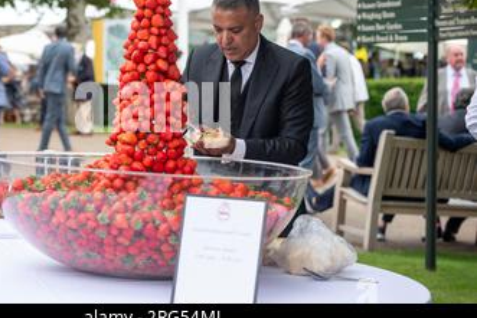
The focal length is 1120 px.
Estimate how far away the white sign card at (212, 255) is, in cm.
252.3
